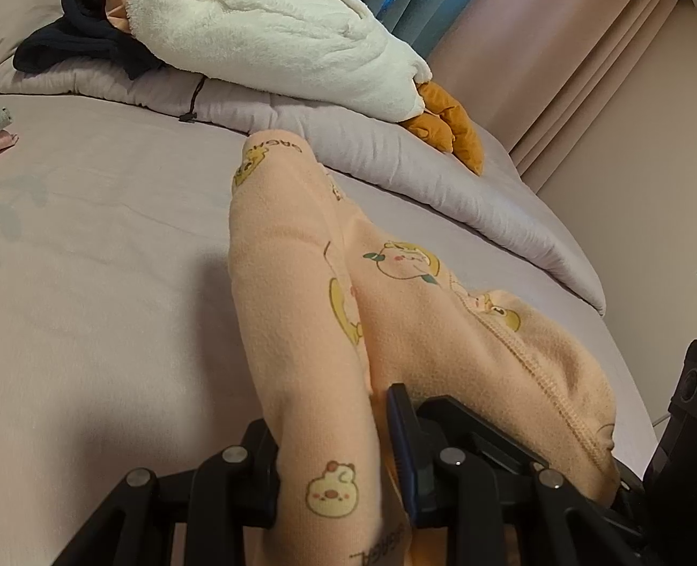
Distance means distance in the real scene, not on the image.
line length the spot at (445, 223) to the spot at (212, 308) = 41 centimetres
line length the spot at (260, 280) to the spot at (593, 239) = 155 centimetres
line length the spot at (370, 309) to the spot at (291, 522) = 10 centimetres
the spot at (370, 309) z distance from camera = 15 centimetres
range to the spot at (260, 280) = 11 centimetres
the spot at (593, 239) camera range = 116 centimetres
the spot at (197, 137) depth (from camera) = 37 centimetres
